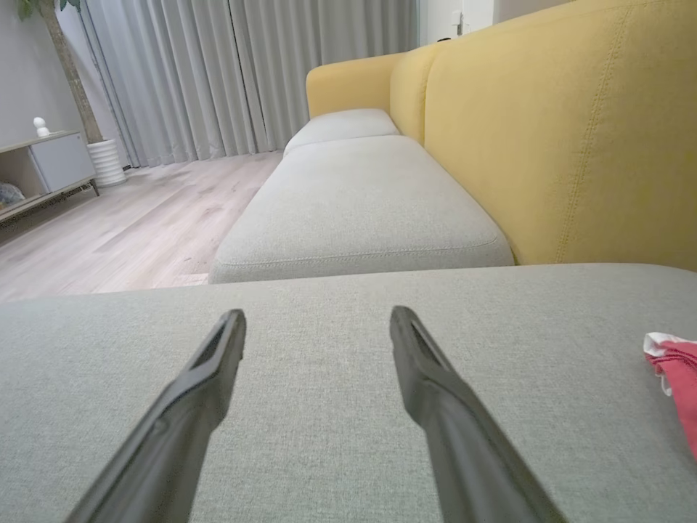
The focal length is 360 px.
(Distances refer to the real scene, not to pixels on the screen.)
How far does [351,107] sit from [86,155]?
2076mm

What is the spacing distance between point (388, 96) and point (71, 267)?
2.294m

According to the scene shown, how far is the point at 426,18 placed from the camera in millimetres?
2894

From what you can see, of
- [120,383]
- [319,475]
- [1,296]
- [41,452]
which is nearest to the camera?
[319,475]

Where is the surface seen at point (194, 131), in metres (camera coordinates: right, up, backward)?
(-1.573, 1.328, -3.615)

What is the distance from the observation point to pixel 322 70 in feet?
9.431

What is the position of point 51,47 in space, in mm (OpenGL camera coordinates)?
(-2452, 1789, -2796)

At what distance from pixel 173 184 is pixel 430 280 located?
2.897m

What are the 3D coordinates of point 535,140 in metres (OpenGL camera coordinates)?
(0.298, 0.193, -0.619)

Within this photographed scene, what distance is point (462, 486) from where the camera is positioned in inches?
2.54

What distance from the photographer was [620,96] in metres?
0.487

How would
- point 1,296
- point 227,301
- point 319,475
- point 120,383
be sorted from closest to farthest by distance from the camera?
point 319,475 < point 120,383 < point 227,301 < point 1,296

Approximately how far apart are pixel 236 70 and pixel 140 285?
9.250ft

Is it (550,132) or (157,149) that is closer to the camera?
(550,132)

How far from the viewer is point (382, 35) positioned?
334.5 cm

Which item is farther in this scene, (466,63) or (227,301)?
(466,63)

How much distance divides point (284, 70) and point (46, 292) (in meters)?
2.892

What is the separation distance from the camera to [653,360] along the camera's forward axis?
276 millimetres

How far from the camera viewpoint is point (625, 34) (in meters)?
0.478

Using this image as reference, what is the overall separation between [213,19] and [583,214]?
372.4cm

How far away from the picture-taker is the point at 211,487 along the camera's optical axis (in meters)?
0.220

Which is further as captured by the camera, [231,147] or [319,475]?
[231,147]

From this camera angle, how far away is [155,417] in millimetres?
65
